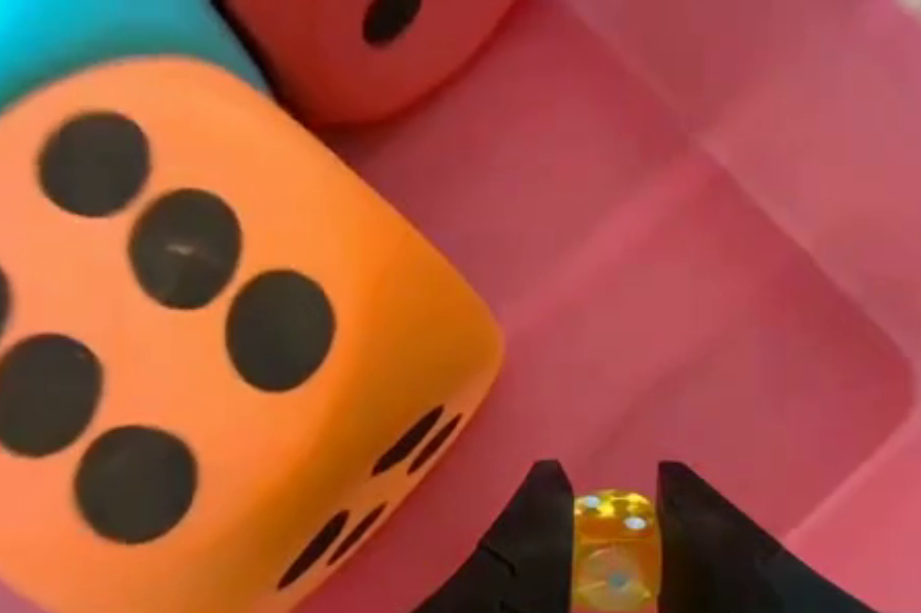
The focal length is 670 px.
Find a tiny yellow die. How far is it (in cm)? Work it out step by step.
Pixel: (614, 556)
Opposite edges: (614, 611), (618, 492)
Size in the image = √((618 − 614)² + (611 − 492)²) = 119 px
True size ≈ 1.7 cm
Depth = focal length × true size ÷ size in the image = 670 × 1.7 ÷ 119 = 9.6 cm
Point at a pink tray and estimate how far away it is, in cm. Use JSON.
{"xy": [853, 269], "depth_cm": 18.2}
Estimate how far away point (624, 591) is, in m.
0.10
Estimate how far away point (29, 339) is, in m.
0.10
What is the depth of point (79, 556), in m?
0.09
